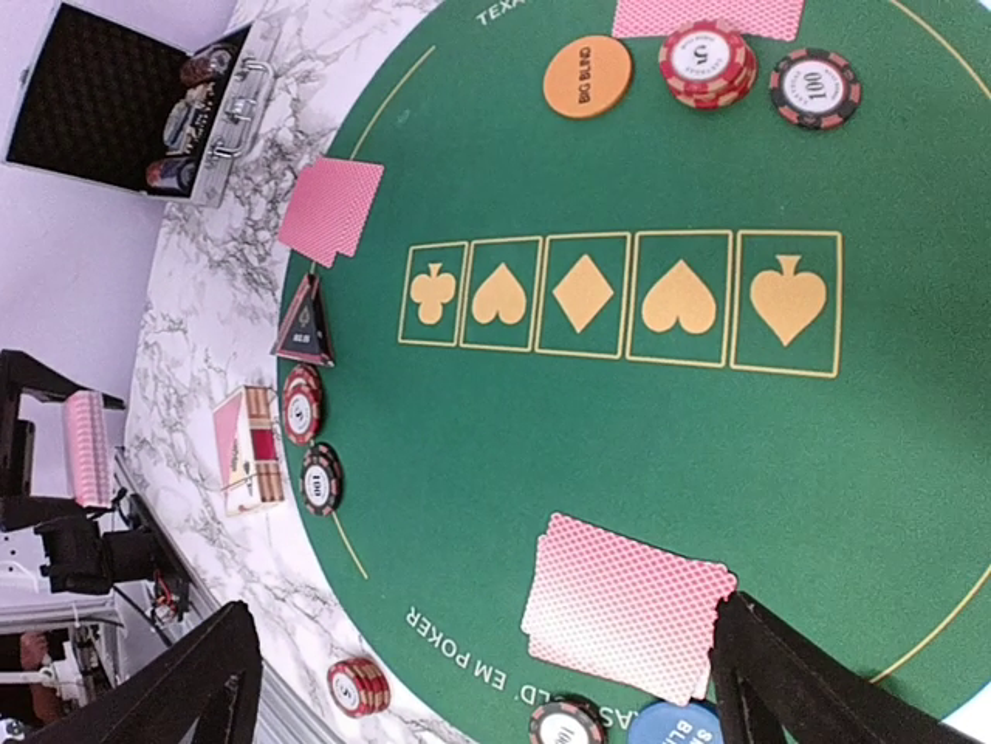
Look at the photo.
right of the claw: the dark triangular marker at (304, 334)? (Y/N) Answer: N
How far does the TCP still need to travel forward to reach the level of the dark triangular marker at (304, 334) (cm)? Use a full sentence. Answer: Only counting the approach direction, the dark triangular marker at (304, 334) is forward of the fingertip plane by 26.3 cm.
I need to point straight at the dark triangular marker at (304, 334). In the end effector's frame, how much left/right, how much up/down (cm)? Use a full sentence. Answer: The in-plane displacement from the gripper axis to the dark triangular marker at (304, 334) amounts to 12.1 cm to the left and 4.4 cm down.
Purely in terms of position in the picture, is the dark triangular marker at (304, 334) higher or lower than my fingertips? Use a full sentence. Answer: In the picture, the dark triangular marker at (304, 334) appears higher than the fingertips.
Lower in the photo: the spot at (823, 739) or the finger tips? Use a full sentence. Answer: In the photo, the spot at (823, 739) appears lower than the finger tips.
